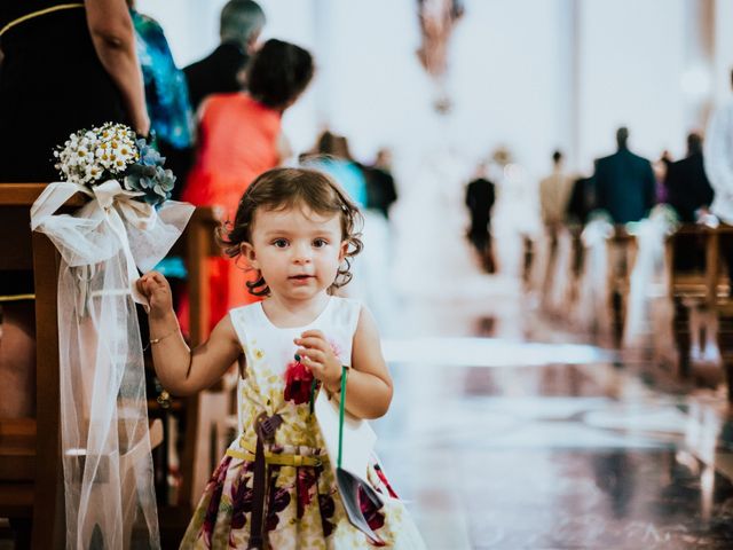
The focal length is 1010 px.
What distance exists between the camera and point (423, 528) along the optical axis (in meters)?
2.71

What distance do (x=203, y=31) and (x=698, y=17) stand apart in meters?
7.70

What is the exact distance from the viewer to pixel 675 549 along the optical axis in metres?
2.54

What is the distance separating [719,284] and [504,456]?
254cm

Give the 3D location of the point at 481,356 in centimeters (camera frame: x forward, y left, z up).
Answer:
(652, -74, -53)

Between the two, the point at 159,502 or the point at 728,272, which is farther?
the point at 728,272

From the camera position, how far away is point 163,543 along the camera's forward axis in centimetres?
258

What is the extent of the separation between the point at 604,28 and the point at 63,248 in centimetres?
1541

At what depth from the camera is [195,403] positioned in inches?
118

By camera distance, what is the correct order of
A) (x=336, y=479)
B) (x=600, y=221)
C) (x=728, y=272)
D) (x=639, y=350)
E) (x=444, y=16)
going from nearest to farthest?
1. (x=336, y=479)
2. (x=728, y=272)
3. (x=639, y=350)
4. (x=600, y=221)
5. (x=444, y=16)

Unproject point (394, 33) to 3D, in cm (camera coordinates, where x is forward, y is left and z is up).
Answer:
(1686, -47, 402)

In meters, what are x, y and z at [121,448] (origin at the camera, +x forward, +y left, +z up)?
(1.93, 0.47, -0.33)

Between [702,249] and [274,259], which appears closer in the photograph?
[274,259]

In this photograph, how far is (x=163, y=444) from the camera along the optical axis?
3158 mm

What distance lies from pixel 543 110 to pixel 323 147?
10847 mm

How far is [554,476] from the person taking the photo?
3.32 meters

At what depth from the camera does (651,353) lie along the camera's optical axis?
270 inches

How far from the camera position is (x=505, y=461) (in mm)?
3539

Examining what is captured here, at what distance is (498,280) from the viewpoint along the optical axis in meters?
15.4

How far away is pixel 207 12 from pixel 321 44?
1.94 m

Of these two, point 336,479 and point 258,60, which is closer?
point 336,479

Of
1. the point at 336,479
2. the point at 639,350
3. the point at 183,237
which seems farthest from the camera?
the point at 639,350

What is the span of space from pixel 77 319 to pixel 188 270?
1.17 m
